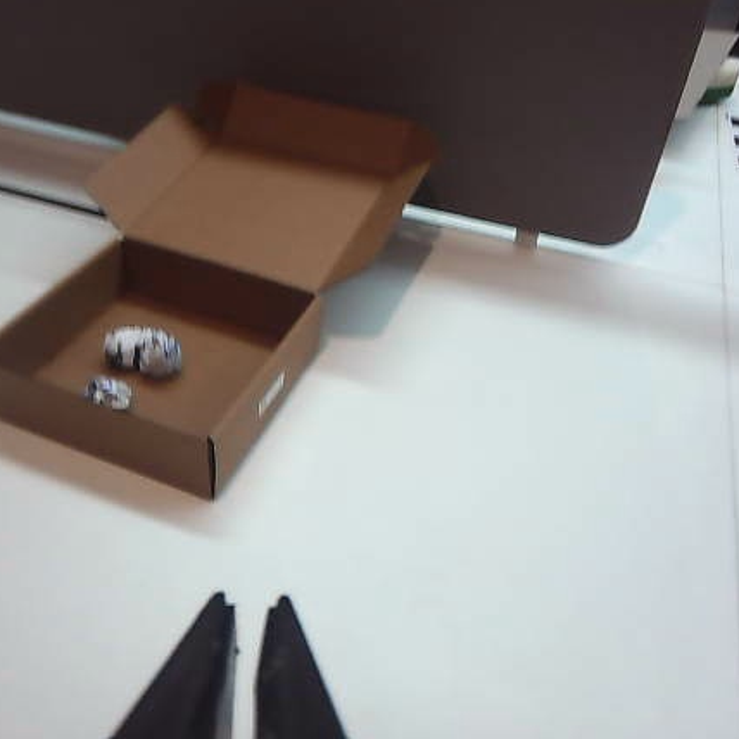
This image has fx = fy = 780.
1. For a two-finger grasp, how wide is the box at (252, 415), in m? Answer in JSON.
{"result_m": 0.260}
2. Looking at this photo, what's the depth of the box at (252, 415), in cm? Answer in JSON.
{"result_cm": 58.2}
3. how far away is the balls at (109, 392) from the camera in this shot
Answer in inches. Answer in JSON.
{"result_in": 23.7}
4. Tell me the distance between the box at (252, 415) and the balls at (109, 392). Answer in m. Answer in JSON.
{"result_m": 0.114}
